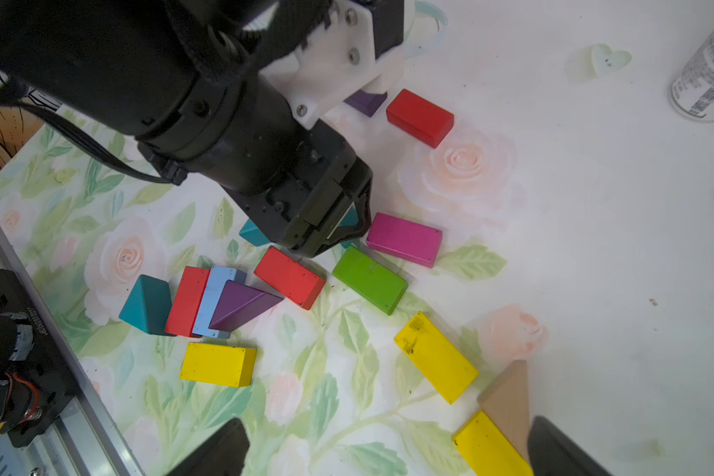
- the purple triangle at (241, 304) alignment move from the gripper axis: 122mm left, 45mm down
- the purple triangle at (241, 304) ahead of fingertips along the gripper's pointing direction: 136mm
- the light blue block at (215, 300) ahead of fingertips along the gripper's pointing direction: 154mm
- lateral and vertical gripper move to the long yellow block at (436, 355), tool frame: 36mm right, 60mm down
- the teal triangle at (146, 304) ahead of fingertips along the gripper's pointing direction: 151mm
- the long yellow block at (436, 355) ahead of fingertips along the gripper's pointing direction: 98mm
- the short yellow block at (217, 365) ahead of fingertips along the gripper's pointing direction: 119mm
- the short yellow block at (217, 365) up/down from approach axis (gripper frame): 90mm down
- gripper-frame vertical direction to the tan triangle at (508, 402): down
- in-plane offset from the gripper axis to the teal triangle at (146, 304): 217mm left, 55mm down
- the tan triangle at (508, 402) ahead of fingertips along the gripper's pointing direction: 65mm
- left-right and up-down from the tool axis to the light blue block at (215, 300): 155mm left, 53mm down
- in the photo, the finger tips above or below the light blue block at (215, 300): below
